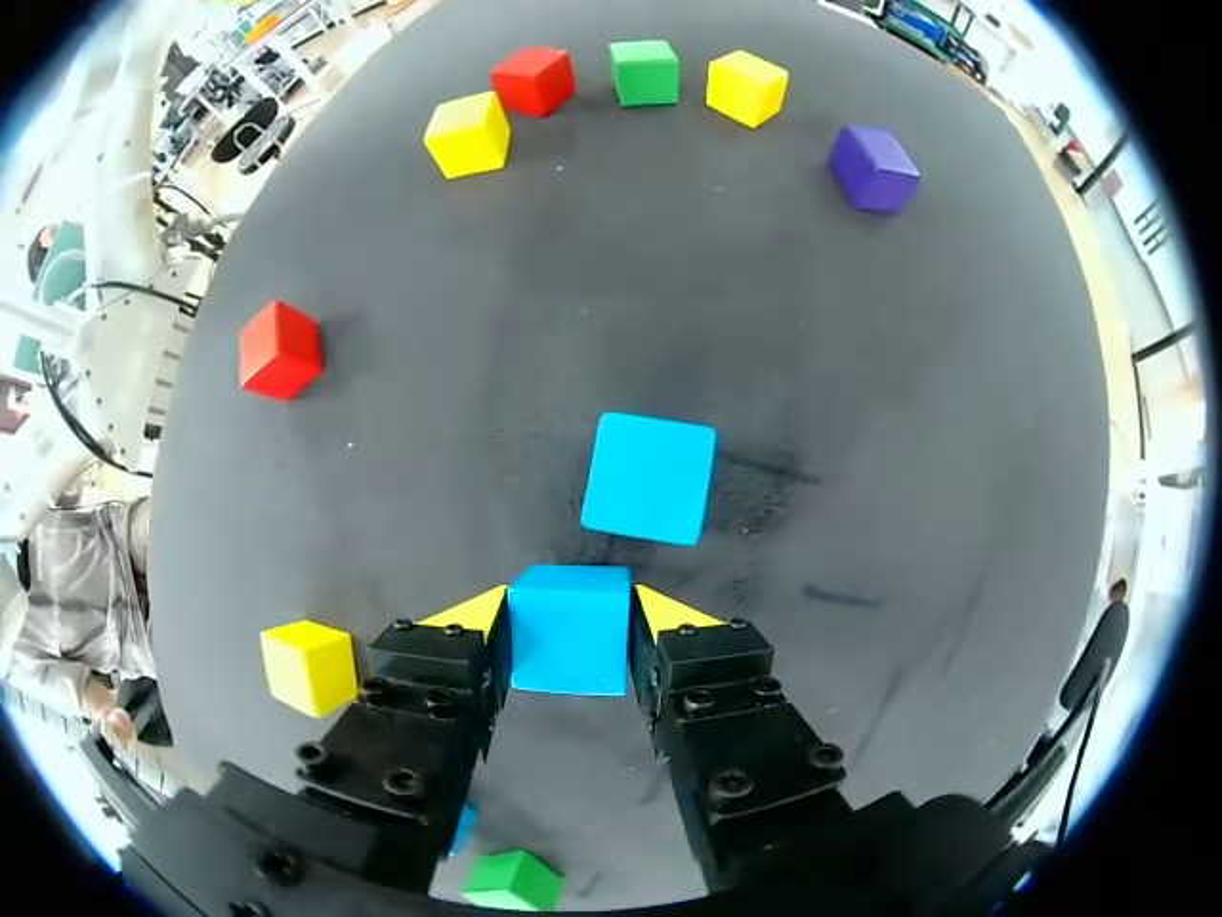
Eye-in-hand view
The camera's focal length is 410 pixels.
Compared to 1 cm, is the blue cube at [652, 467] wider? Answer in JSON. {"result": true}
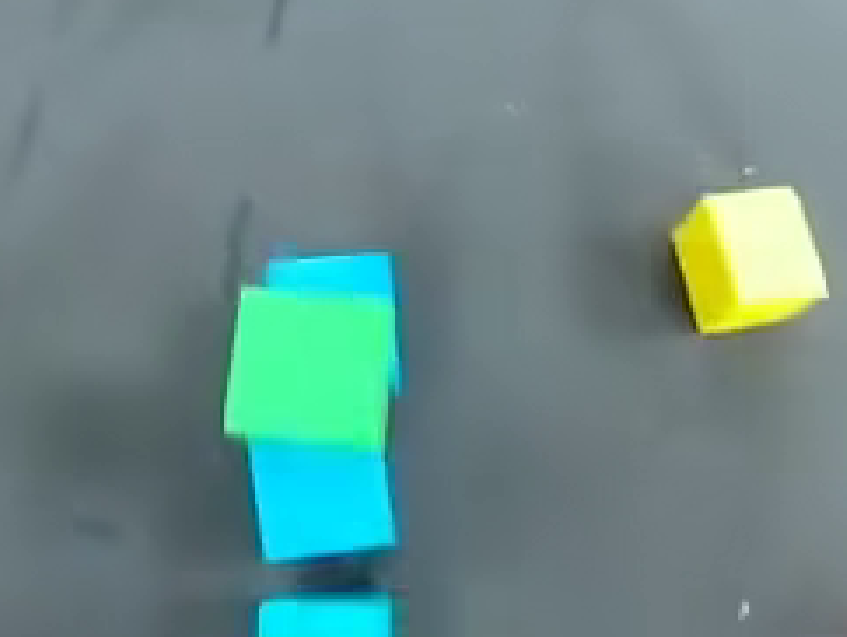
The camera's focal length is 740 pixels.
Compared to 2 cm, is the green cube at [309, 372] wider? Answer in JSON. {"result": true}
